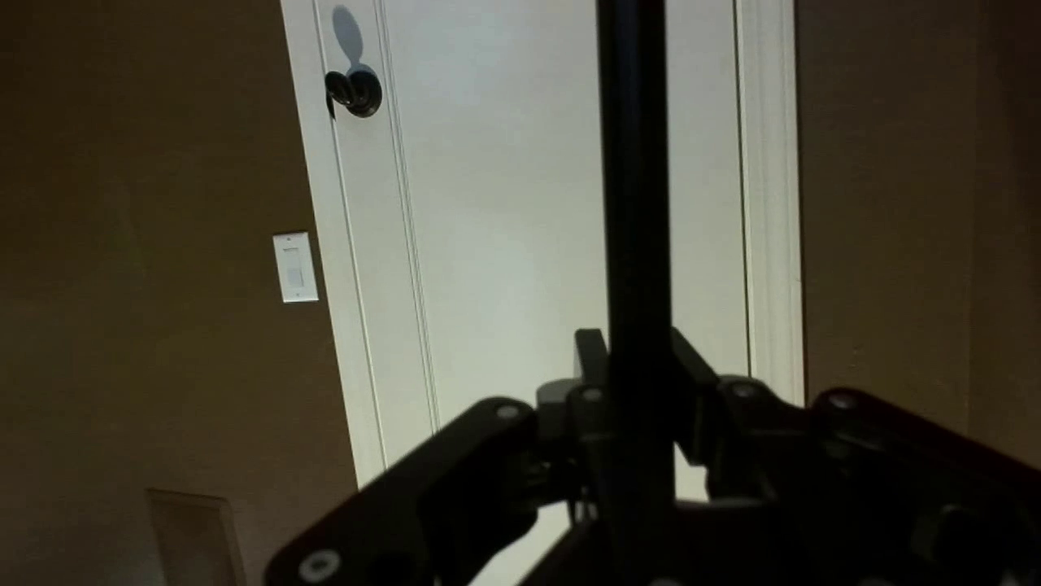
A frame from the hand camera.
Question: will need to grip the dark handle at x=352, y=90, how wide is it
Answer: Roughly 8.0 centimeters.

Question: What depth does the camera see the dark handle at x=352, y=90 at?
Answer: Roughly 88.5 centimeters.

